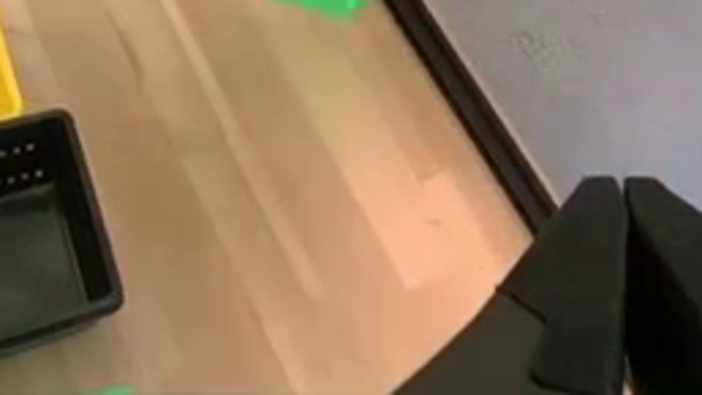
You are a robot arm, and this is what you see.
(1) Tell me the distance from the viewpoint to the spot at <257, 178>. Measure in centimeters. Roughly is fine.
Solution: The camera is 61cm from the spot at <257, 178>.
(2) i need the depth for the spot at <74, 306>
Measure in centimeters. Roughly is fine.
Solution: I'd say 51cm.
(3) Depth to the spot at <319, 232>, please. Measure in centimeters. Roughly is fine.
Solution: 60cm or so.
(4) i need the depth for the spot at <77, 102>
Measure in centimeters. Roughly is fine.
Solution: The spot at <77, 102> sits about 62cm away.
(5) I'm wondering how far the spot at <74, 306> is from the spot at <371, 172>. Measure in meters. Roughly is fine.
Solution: Straight line: 0.21m.
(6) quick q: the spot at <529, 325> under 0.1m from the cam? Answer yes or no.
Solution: yes
